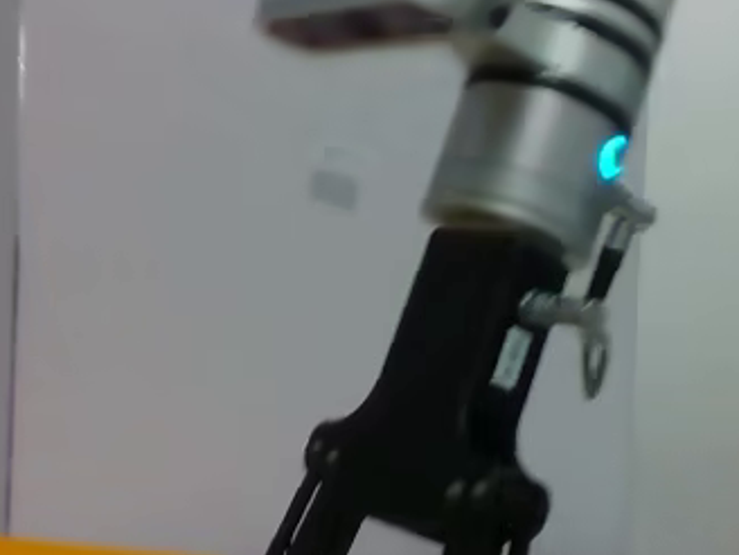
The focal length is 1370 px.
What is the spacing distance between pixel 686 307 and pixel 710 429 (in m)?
0.265

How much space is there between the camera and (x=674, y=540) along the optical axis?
2876mm

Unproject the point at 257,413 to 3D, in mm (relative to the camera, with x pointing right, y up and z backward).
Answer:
(-74, -91, -914)

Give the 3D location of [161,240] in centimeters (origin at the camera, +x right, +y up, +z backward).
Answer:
(-13.6, 2.4, -90.8)

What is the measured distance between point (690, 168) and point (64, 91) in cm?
203.1

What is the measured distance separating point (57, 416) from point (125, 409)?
4.4 centimetres

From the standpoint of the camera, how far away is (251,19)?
894mm

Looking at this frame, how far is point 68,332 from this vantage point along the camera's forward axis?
0.915 meters

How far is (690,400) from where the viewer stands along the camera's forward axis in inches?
111.71

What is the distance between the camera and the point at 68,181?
0.907 meters

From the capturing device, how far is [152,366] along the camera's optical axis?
3.001ft

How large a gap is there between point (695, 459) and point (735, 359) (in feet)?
0.742

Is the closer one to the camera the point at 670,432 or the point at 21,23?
the point at 21,23

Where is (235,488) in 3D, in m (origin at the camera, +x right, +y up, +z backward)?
(-0.089, -0.140, -0.918)

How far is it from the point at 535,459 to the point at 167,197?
0.297 metres

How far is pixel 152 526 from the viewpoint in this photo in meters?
0.923

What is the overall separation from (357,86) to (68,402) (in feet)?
0.924

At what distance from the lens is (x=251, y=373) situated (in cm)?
91.2

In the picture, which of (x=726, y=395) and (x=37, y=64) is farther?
(x=726, y=395)

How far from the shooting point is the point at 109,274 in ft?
2.989

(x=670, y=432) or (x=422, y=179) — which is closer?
(x=422, y=179)
